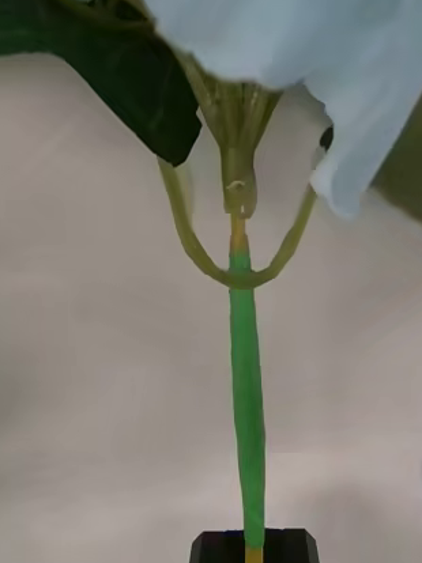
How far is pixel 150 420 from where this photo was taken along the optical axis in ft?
0.411

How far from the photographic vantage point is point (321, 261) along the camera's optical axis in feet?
0.373

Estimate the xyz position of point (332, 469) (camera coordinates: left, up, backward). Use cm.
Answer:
(-2.8, -4.3, -12.0)

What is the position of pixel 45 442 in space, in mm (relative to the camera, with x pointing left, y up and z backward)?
(39, -39, -130)

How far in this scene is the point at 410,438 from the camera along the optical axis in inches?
4.59

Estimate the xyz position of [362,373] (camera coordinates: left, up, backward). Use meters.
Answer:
(-0.033, -0.020, -0.116)

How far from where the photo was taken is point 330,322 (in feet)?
0.379

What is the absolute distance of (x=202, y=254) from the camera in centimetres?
11.7

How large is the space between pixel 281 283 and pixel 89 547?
8.1cm

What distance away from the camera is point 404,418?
4.57 inches

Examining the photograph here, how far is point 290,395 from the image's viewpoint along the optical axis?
119mm

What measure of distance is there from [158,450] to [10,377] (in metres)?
0.039

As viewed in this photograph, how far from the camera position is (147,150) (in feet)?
0.380

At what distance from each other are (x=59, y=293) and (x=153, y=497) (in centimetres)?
5.3

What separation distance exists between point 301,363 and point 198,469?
0.035 meters

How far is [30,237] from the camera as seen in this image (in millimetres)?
123

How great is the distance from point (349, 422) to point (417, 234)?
4.4 cm

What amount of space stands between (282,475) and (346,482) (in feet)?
0.048
